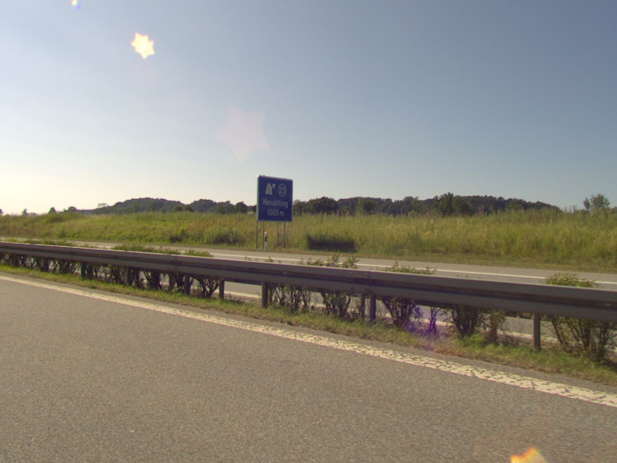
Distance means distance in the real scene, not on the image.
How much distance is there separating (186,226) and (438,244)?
22264mm

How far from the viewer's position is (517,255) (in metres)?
21.4

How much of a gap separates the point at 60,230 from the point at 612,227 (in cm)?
4655

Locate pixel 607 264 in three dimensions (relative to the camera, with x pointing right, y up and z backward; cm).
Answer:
(1113, -119, -1895)

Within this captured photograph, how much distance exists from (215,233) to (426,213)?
13.8m

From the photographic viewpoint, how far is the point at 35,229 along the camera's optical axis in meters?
50.6

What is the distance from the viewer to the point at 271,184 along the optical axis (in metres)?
27.4

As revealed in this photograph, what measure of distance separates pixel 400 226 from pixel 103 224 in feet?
99.8

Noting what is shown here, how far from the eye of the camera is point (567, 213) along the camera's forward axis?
2650 centimetres

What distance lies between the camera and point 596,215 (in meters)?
24.6

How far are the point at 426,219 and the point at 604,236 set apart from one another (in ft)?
35.2

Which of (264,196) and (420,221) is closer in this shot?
(264,196)

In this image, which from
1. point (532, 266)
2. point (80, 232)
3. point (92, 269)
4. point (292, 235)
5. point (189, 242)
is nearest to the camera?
point (92, 269)

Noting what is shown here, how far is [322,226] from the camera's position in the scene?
2951 cm

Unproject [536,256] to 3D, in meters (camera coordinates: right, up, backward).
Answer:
(9.43, -0.97, -20.89)

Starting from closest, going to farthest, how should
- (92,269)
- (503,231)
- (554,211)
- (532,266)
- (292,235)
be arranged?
1. (92,269)
2. (532,266)
3. (503,231)
4. (554,211)
5. (292,235)

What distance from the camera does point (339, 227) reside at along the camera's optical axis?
28.9 metres

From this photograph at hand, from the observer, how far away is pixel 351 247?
26316 mm

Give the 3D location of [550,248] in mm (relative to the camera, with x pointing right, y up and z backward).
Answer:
(10184, -663, -21232)

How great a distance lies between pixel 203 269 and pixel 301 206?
67.5 ft

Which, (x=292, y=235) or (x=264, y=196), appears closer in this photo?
(x=264, y=196)

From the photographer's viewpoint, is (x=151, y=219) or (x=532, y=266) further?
(x=151, y=219)

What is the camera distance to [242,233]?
104 ft
